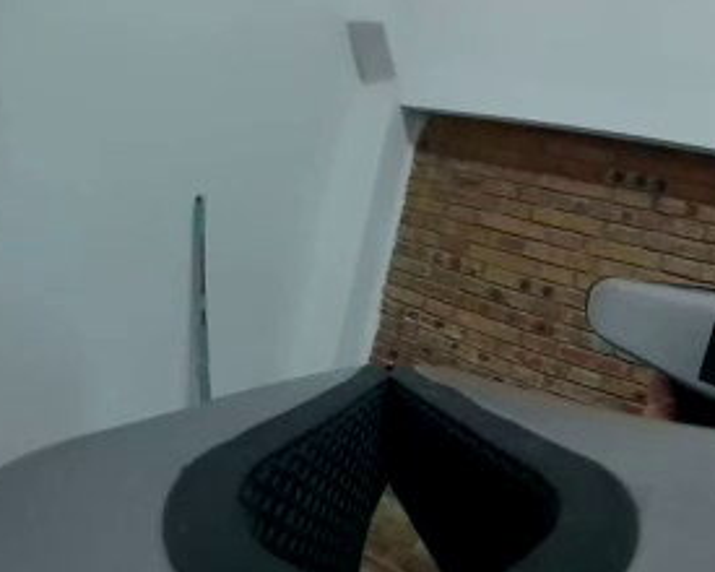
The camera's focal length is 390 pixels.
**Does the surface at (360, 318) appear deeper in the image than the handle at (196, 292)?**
Yes.

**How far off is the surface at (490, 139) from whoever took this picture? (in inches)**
46.4 in.

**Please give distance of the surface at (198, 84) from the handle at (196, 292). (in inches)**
20.3 in.

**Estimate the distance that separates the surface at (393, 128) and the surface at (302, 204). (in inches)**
15.3 in.

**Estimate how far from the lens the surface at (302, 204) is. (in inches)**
47.2 in.

